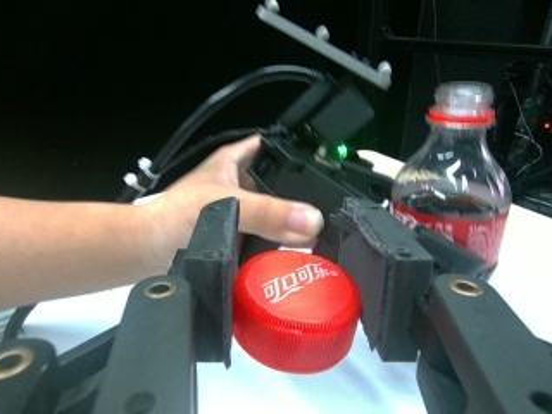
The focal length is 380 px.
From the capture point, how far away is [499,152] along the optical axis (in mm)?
1914

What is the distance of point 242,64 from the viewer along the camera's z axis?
1309mm

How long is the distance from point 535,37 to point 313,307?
7.691 ft

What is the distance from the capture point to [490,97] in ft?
0.651

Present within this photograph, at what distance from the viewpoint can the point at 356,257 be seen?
0.094 meters

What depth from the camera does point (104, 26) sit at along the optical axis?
0.955m

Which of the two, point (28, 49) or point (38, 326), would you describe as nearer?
point (38, 326)

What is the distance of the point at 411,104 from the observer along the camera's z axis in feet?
5.219

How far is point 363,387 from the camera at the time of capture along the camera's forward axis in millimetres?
261

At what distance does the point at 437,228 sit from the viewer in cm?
21.4

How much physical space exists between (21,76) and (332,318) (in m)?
1.059

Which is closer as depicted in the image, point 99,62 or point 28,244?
point 28,244

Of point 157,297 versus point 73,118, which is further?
point 73,118

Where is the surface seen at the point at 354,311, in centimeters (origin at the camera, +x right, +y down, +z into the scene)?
(1.8, 2.4, 8.6)

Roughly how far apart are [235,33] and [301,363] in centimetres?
132.6

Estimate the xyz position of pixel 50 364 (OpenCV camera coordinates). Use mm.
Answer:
(-35, 24, 55)
